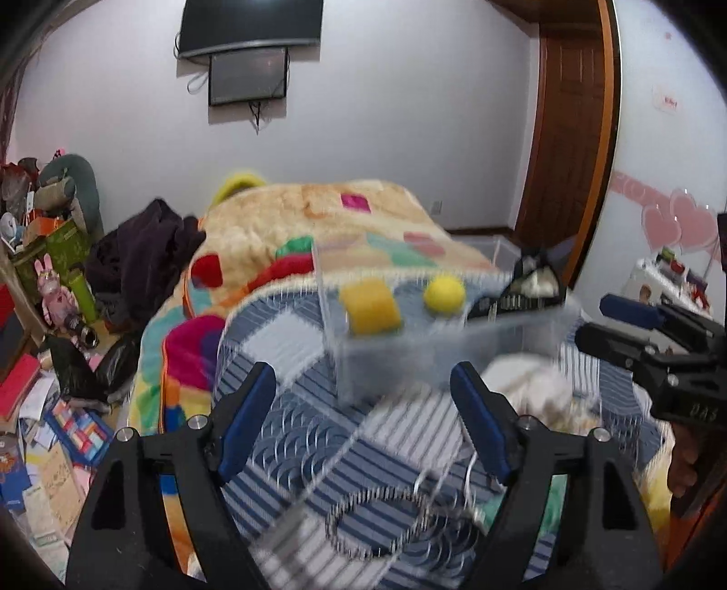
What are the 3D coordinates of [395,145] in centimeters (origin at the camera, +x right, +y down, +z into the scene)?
(18.2, -87.8, 147.3)

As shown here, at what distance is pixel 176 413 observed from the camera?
0.305 meters

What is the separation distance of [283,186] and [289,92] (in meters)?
0.785

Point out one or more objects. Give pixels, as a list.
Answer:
- blue patterned cover [281,395]

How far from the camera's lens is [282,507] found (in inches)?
5.33

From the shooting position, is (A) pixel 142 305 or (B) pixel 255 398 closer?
(B) pixel 255 398

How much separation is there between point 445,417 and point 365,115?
1551mm

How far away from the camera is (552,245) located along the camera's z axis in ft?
5.740

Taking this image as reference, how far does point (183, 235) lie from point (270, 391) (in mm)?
634

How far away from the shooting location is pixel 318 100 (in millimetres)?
1176

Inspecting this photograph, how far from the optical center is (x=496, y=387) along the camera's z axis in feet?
0.587

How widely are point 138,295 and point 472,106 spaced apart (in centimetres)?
201.7

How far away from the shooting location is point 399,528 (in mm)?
129

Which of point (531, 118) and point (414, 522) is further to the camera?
point (531, 118)

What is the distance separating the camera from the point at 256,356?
243 mm

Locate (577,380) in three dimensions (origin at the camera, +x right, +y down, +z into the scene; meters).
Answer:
(0.231, 0.094, 0.228)

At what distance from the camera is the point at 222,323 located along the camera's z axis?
0.440m
